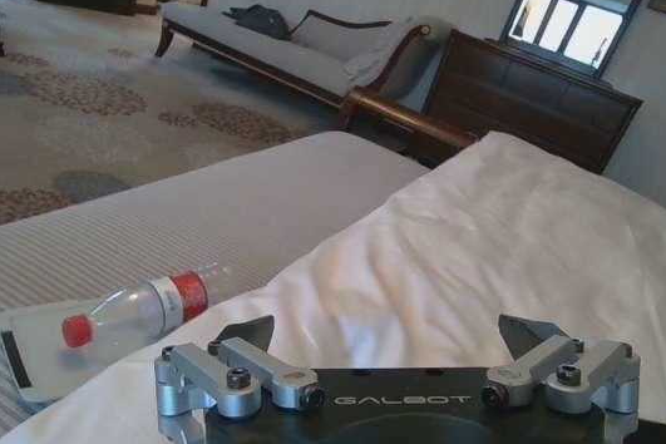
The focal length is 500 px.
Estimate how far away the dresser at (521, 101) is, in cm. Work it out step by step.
Real size ≈ 108.9 cm
Opposite edges: (438, 70), (619, 139)
Apparent size = √((619 − 438)² + (139 − 70)²) = 194 px
Distance from the camera = focal length × real size / apparent size = 500 × 108.9 / 194 = 280.7 cm
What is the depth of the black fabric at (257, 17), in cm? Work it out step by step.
Real size ≈ 44.3 cm
Opposite edges: (231, 8), (289, 29)
Apparent size = √((289 − 231)² + (29 − 8)²) = 62 px
Distance from the camera = focal length × real size / apparent size = 500 × 44.3 / 62 = 357.3 cm
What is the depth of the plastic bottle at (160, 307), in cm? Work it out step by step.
Real size ≈ 20.0 cm
Opposite edges: (64, 340), (234, 283)
Apparent size = √((234 − 64)² + (340 − 283)²) = 179 px
Distance from the camera = focal length × real size / apparent size = 500 × 20.0 / 179 = 55.9 cm
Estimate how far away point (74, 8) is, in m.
3.643
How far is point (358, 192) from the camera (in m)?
1.214
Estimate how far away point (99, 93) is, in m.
2.397
